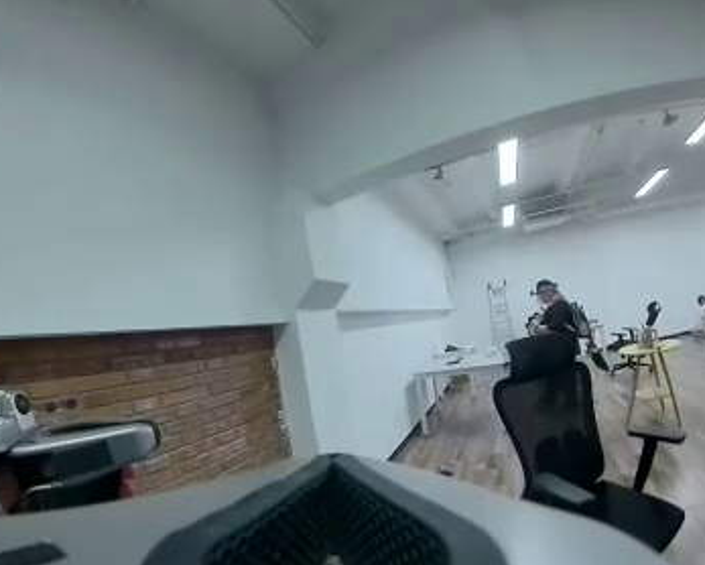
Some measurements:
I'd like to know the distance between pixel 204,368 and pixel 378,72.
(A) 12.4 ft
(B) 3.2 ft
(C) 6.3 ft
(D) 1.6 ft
C
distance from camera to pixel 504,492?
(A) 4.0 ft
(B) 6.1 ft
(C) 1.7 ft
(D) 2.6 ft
B
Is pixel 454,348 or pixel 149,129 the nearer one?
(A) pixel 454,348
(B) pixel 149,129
B
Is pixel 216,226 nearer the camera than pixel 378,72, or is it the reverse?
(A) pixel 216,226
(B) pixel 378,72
A
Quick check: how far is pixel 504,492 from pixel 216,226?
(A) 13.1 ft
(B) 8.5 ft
B
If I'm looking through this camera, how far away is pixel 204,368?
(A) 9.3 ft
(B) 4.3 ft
B
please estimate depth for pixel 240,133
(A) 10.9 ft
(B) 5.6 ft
B
